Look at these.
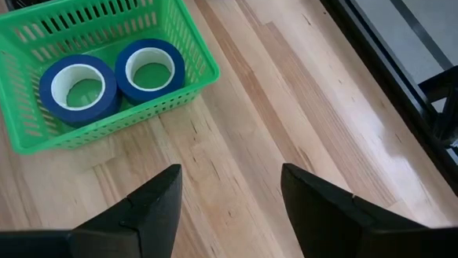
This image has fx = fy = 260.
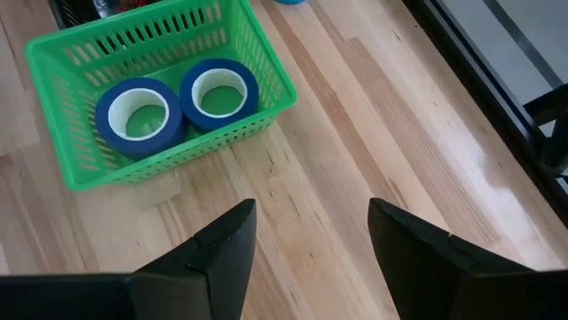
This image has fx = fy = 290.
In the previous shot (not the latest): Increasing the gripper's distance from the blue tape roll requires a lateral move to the right.
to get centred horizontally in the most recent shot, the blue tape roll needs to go right.
